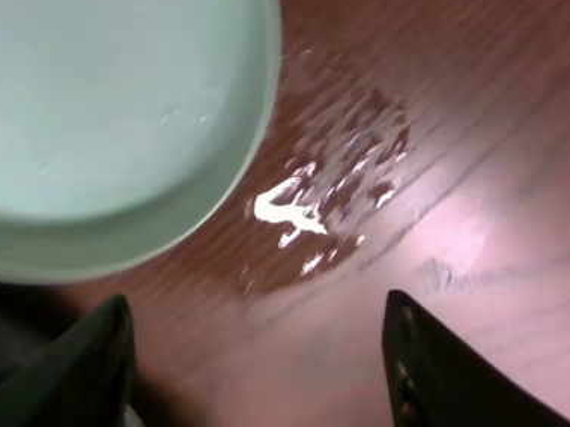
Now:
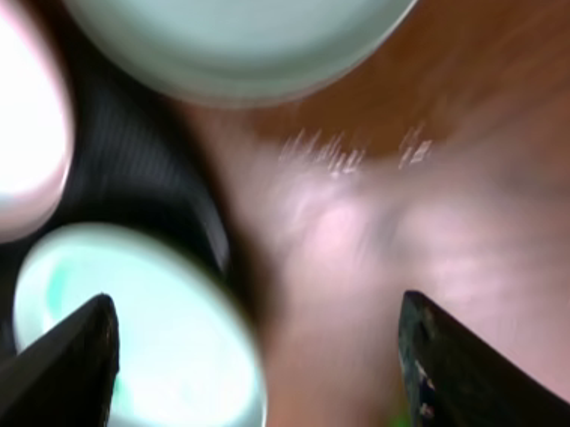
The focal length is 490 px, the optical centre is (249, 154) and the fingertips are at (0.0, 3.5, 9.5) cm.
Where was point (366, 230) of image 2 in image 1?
[294, 355]
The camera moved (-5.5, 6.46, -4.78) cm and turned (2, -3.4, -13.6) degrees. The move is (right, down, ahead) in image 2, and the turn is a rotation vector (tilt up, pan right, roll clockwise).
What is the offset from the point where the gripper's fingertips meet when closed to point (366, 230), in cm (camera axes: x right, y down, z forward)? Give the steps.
Match in image 1: (294, 355)
Lens distortion: small
With the camera's turn undone = (294, 355) rotated by (-2, 3.4, 13.6) degrees = (272, 385)
Parallax in y = 385 - 230 = 155 px
Pixels from centre = 385 - 154 = 231 px
Depth = (focal length * move down - pixels from centre * move ahead) / parallax = (490 * 6.46 - 231 * (-4.78)) / 155 = (3165.4 - (-1104.18)) / 155 = 4269.58 / 155 = 27.5 cm
Right of the camera = (x - centre x) * depth / focal length = (366 - 249) * 27.5 / 490 = 6.6 cm
Down from the camera = (y - centre y) * depth / focal length = (230 - 154) * 27.5 / 490 = 4.3 cm
Offset = (right, down, depth) - fingertips = (6.6, 4.3, 27.5) - (0.0, 3.5, 9.5) = (6.6, 0.8, 18.0) cm
Between the fingers? no
